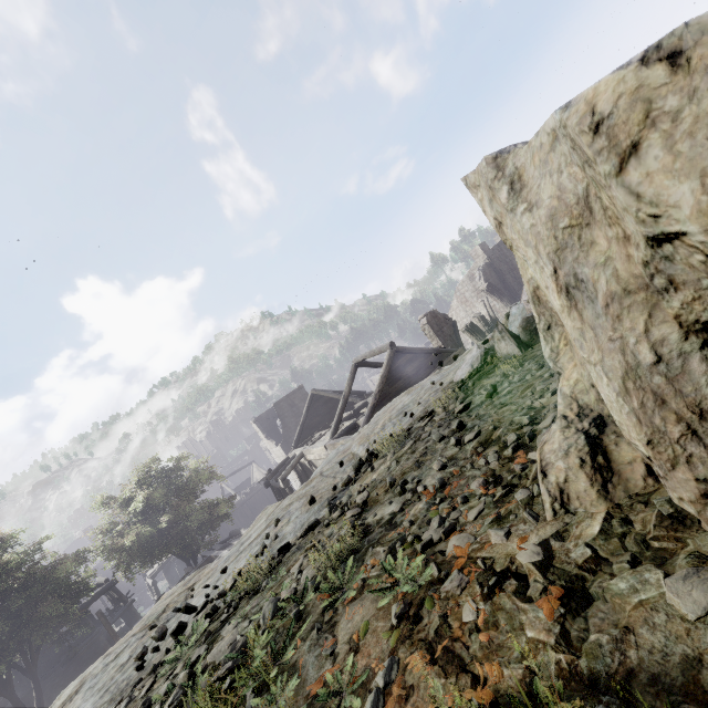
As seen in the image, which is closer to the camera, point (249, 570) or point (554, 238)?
point (554, 238)

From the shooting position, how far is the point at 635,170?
744 millimetres

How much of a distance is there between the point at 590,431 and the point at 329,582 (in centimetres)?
164

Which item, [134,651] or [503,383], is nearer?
[503,383]

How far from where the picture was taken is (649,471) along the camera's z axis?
1322mm

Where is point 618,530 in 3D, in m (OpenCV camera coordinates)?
(0.92, 0.61, 1.23)

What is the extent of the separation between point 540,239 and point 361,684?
1.75 m

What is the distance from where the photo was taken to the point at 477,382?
416cm

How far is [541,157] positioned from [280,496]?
2963 centimetres

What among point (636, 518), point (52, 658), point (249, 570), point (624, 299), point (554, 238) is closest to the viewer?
point (624, 299)

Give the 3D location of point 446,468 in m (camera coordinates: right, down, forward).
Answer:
(0.67, 0.83, 2.56)

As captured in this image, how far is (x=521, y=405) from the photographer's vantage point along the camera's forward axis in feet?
8.97

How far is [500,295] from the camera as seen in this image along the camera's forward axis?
109 feet

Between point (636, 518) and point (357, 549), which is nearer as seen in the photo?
point (636, 518)

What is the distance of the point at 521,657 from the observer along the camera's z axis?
3.47 feet

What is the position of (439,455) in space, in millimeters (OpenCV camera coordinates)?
(696, 822, 2875)

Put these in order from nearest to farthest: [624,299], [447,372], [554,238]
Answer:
[624,299], [554,238], [447,372]

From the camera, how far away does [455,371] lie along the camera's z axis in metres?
5.50

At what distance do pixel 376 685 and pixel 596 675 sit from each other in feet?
2.57

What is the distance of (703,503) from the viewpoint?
0.96 meters

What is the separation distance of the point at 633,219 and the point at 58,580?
112 feet

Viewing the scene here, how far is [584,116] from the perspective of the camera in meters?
0.82

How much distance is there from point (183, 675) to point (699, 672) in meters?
2.59
